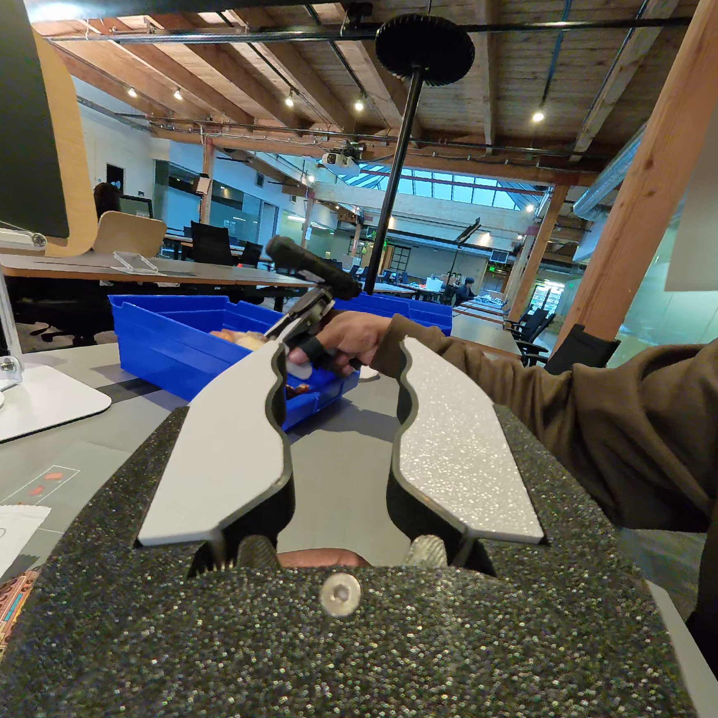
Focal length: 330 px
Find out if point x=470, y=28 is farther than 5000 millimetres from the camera No.
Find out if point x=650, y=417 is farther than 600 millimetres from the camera No.
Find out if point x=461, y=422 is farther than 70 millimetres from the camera Yes.
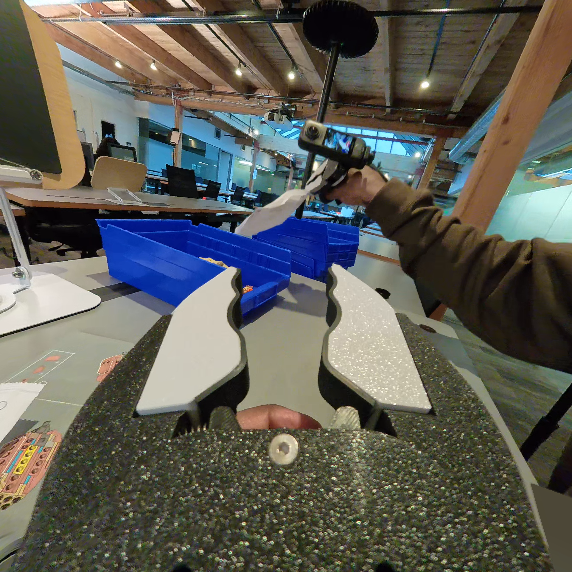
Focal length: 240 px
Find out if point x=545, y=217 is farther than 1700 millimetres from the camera Yes.
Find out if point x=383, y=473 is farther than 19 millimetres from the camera Yes.
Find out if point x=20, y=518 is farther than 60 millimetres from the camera Yes.
